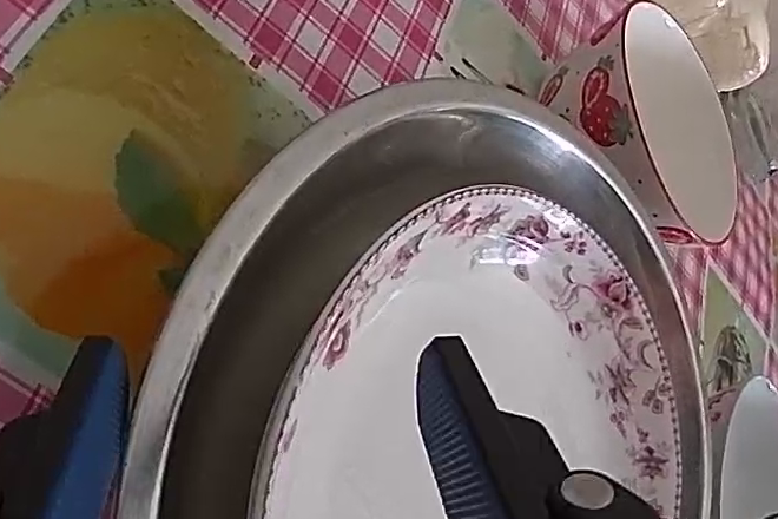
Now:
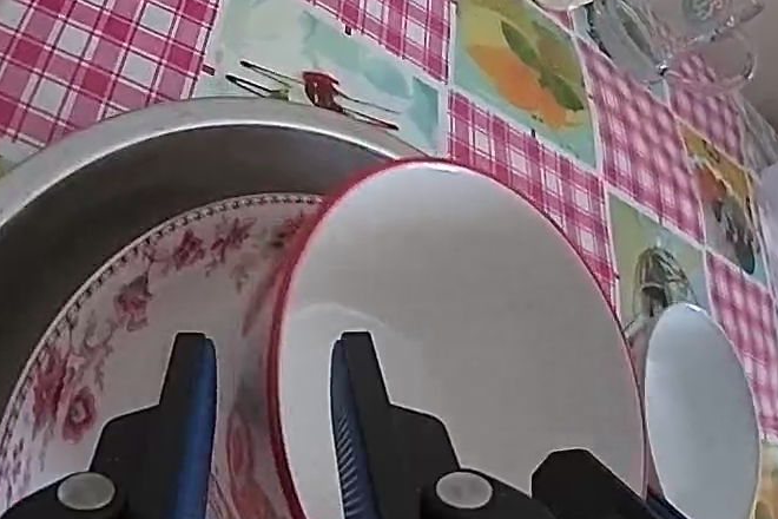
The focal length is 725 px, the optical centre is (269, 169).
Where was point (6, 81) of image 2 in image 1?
[277, 13]
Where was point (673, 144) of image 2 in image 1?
[764, 240]
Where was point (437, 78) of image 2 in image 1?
hidden
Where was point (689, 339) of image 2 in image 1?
[762, 413]
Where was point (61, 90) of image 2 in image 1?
[322, 36]
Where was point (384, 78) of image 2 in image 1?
hidden
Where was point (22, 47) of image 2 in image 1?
out of view
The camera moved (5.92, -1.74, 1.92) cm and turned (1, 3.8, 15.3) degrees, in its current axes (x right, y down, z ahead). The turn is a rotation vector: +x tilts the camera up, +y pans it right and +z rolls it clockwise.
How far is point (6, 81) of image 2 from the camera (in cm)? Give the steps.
Match in image 1: (277, 13)
Lens distortion: too large to triangulate
Estimated depth ≈ 22.5 cm
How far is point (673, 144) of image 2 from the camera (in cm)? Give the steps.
Match in image 1: (764, 240)
Lens distortion: too large to triangulate
Estimated depth ≈ 47.4 cm
